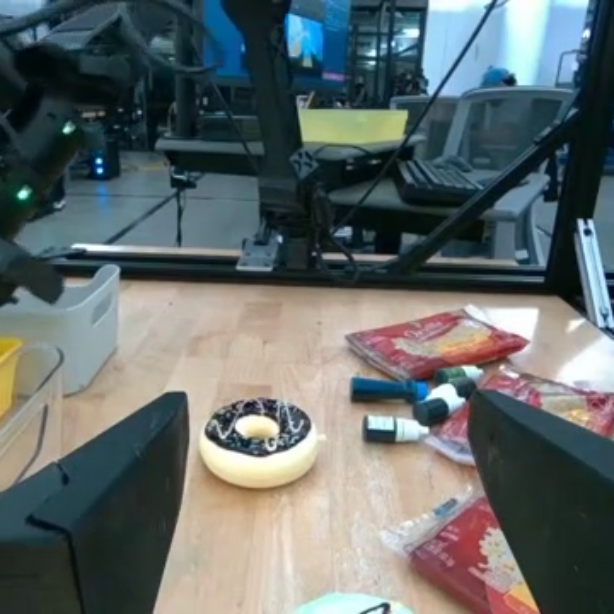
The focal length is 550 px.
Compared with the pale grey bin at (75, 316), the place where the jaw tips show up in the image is lower.
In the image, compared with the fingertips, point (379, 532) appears lower.
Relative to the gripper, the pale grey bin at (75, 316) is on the left.
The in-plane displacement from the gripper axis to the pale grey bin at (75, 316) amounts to 0.178 metres left and 0.104 metres down.
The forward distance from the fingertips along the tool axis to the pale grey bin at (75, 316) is 0.335 metres.
